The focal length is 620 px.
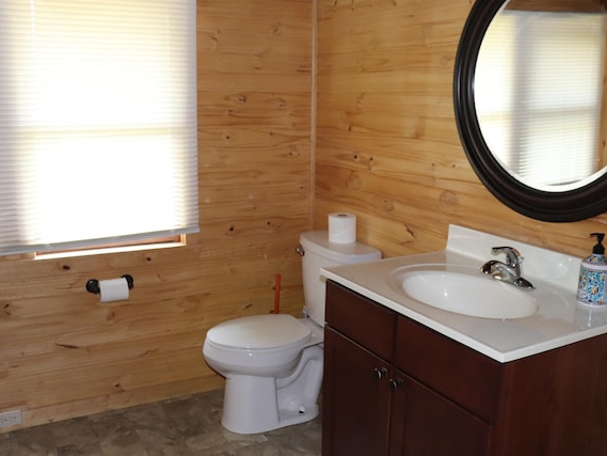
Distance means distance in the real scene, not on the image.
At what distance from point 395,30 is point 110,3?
3.86ft

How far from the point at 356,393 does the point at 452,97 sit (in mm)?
1093

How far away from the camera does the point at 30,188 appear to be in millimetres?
2575

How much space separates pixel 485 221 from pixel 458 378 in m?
0.72

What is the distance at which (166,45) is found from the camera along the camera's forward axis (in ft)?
8.95

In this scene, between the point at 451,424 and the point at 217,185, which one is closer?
the point at 451,424

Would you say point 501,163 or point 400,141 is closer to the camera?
point 501,163

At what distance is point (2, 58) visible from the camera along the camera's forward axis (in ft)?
8.00

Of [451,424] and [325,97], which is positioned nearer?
[451,424]

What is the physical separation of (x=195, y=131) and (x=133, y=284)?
756mm

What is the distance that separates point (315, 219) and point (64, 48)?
1.42 meters

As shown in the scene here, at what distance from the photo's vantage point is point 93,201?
2698 millimetres

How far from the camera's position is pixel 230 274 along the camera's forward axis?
309 cm

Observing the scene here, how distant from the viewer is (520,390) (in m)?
1.53

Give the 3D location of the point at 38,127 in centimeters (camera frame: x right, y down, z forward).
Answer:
(-108, -41, 254)

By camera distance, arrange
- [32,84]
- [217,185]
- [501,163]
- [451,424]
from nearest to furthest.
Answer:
[451,424]
[501,163]
[32,84]
[217,185]

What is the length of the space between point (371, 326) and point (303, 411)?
112 centimetres

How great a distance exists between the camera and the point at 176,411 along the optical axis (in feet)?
9.65

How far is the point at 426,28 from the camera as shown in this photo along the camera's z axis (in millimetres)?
2363

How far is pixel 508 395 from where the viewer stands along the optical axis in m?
1.51

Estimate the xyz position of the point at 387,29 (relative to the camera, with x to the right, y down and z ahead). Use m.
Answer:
(0.35, -0.82, 2.58)

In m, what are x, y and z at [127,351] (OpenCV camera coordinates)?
(-0.82, 0.58, 2.93)

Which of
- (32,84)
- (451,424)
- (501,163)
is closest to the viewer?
(451,424)
